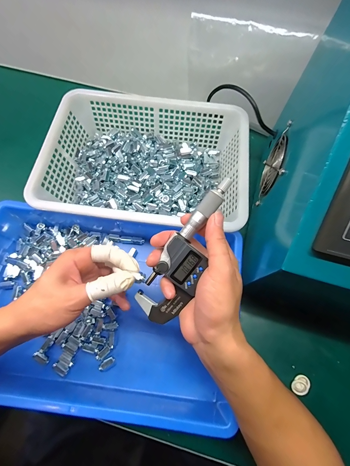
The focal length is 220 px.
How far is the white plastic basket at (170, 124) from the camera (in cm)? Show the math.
Edge pixels: (37, 155), (249, 178)
Real size ≈ 36.0 cm
Apparent size = sqrt((249 - 37)^2 + (178 - 155)^2) = 213 px
Depth = focal length * real size / apparent size = 220 * 36.0 / 213 = 37.2 cm
